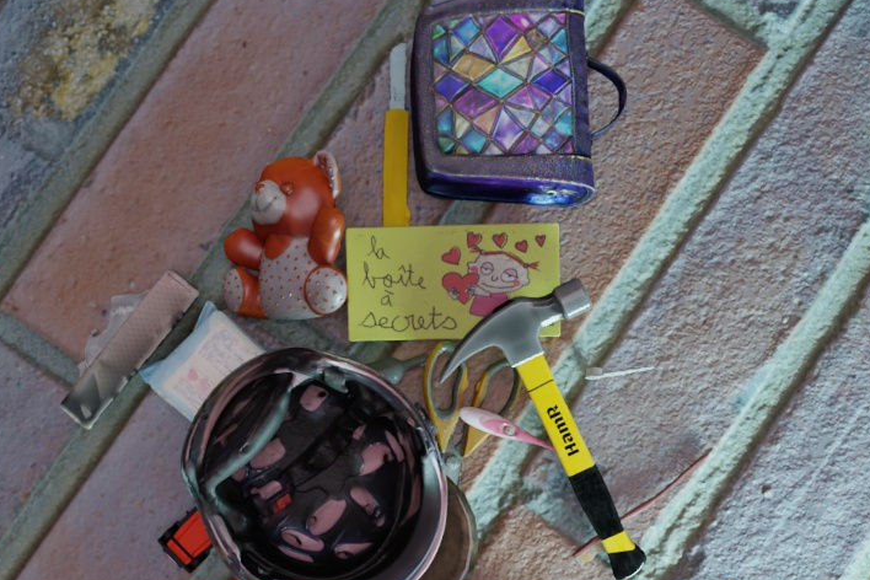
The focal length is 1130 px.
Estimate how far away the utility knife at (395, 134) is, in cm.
122.5
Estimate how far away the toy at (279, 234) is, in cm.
117.4
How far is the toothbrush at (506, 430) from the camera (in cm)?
120.0
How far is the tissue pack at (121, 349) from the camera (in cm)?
117.9
